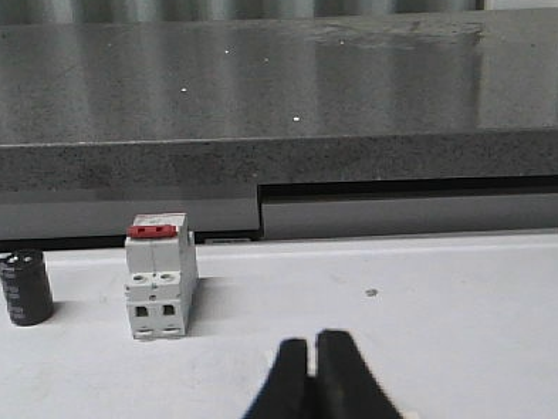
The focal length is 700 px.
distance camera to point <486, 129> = 0.541 m.
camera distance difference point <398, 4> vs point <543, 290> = 0.603 m.
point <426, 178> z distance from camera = 0.557 m.
